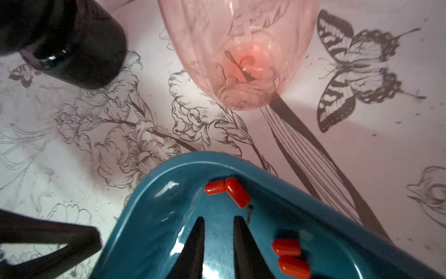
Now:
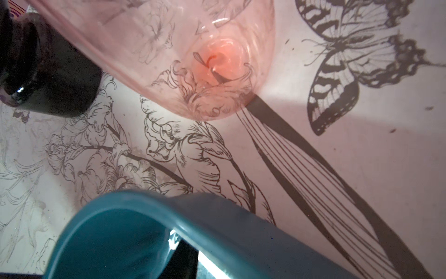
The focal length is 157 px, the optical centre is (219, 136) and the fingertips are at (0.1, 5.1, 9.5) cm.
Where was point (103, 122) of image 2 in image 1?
[127, 98]
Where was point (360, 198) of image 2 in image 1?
[347, 179]
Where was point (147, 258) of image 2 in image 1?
[176, 217]
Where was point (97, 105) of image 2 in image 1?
[120, 82]
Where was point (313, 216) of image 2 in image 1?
[313, 191]
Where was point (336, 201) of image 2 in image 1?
[331, 180]
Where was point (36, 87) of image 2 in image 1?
[68, 56]
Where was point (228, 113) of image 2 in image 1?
[253, 107]
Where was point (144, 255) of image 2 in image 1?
[174, 215]
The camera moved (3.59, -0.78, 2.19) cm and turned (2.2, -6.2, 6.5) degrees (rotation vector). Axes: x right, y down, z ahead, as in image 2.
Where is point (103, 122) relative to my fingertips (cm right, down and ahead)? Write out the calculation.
Match in image 1: (127, 98)
Lens distortion: small
Without the rotation = (127, 98) rotated by (-2.2, 6.2, -6.5) degrees = (146, 115)
Parallax in x = 146 - 103 = 43 px
Pixels from centre = 146 - 219 = -73 px
Depth = (focal length · move right - pixels from centre · move ahead) / parallax = (157 · 3.59 - (-73) · 2.19) / 43 = (563.63 - (-159.87)) / 43 = 723.5 / 43 = 16.8 cm
Right of the camera = (x - centre x) · depth / focal length = (103 - 219) · 16.8 / 157 = -12.4 cm
Down from the camera = (y - centre y) · depth / focal length = (122 - 136) · 16.8 / 157 = -1.5 cm
Offset = (right, down, depth) - fingertips = (-12.4, -1.5, 16.8) - (0.1, 5.1, 9.5) = (-12.5, -6.6, 7.3) cm
Between the fingers? no
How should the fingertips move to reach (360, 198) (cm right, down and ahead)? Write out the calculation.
Match in image 1: (347, 179)
Lens distortion: small
Without the rotation = (347, 179) rotated by (-2.2, 6.2, -6.5) degrees = (385, 173)
Parallax in x = 385 - 360 = 25 px
Pixels from centre = 385 - 219 = 166 px
Depth = (focal length · move right - pixels from centre · move ahead) / parallax = (157 · 3.59 - 166 · 2.19) / 25 = (563.63 - 363.54) / 25 = 200.09 / 25 = 8.0 cm
Right of the camera ≈ 7.2 cm
Down from the camera ≈ 3.0 cm
Offset = (right, down, depth) - fingertips = (7.2, 3.0, 8.0) - (0.1, 5.1, 9.5) = (7.1, -2.1, -1.5) cm
Between the fingers? no
